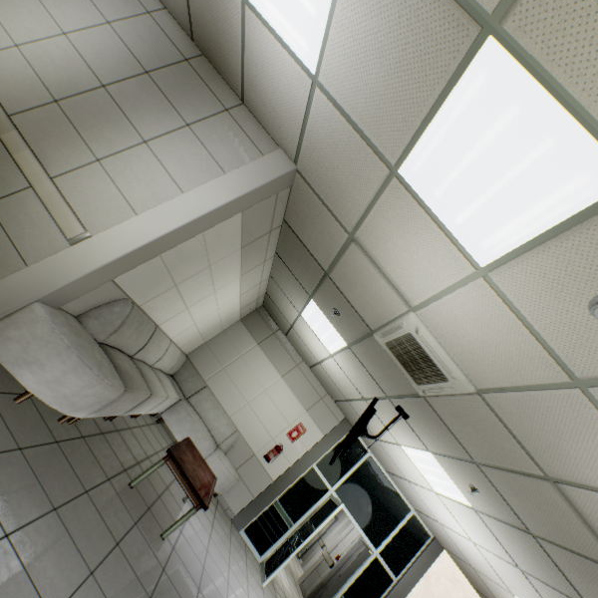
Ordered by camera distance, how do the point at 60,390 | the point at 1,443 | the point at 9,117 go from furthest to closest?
the point at 9,117, the point at 60,390, the point at 1,443

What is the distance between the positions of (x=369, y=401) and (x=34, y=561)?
4.82 metres

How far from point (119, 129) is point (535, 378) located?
4438 millimetres

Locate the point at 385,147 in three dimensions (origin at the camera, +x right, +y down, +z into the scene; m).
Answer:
(0.65, -1.14, 2.41)

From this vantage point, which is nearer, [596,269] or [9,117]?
[596,269]

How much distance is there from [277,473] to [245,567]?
72.8 inches

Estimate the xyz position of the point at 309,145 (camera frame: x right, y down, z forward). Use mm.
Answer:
(104, -1490, 3130)

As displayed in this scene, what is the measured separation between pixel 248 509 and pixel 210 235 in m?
6.05

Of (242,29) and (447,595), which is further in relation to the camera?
(447,595)

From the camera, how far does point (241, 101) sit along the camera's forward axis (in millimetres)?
3719

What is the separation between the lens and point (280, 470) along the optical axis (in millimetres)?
7078

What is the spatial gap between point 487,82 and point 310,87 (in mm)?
1508

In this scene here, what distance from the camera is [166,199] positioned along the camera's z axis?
3.16 metres

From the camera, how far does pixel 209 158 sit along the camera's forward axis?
340cm

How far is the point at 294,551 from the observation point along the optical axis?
230 inches

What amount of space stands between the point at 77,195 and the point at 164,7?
2.78 metres

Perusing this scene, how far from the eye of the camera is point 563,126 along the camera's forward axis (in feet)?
4.96

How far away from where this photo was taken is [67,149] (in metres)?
3.14

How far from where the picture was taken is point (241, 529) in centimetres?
660

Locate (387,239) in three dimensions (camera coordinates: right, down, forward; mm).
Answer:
(819, -546, 2958)

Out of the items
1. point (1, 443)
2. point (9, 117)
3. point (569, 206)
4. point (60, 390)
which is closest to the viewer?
point (569, 206)

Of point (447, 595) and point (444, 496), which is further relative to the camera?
point (447, 595)

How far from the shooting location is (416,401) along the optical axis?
167 inches
